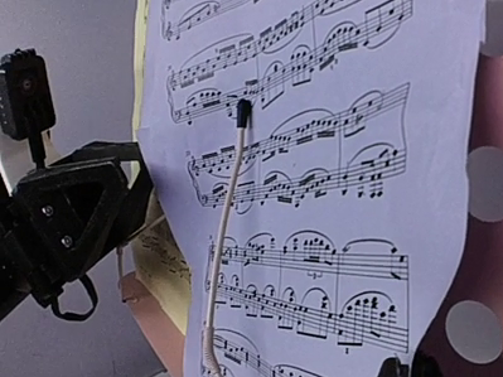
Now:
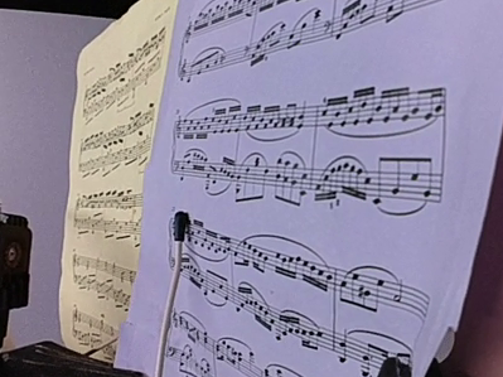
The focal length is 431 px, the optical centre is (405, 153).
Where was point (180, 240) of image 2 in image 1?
[240, 132]
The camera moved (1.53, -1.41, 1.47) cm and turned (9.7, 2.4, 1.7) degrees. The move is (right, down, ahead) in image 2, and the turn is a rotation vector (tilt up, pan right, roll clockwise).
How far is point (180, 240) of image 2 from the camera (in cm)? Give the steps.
Match in image 1: (240, 132)
Lens distortion: too large to triangulate
Depth by eye ~ 17.1 cm
